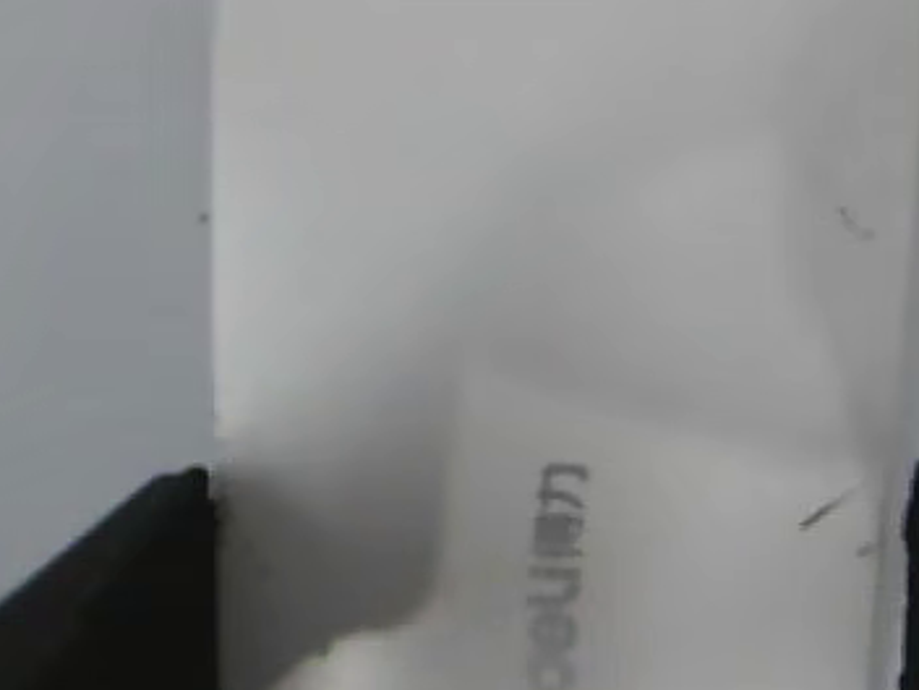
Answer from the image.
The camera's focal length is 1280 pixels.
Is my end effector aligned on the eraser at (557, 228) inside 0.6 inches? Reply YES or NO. NO.
